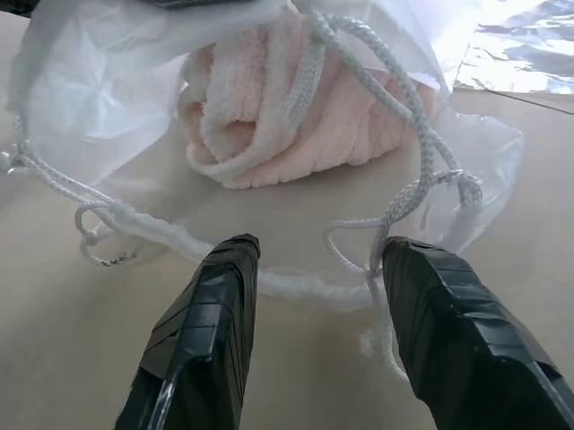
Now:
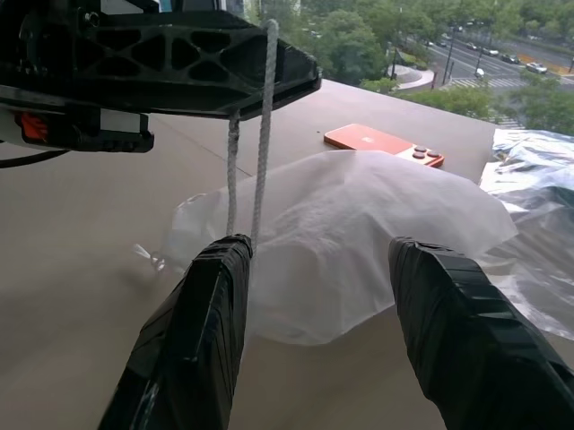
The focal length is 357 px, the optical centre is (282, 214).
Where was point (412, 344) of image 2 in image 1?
on the gripper
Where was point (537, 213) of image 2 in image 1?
out of view
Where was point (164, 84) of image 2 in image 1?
moved
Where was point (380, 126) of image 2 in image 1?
out of view
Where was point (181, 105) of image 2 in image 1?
moved
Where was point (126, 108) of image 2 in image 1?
out of view
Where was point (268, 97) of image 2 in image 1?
moved
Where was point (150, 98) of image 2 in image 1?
moved
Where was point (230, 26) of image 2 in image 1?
moved
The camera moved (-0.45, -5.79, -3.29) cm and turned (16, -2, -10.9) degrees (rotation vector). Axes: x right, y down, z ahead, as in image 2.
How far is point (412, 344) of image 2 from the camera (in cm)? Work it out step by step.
In image 1: it moves with the camera, so can't triangulate
Depth ≈ 8.2 cm
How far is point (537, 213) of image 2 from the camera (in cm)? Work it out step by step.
In image 1: out of view, so can't triangulate
Depth ≈ 28.9 cm
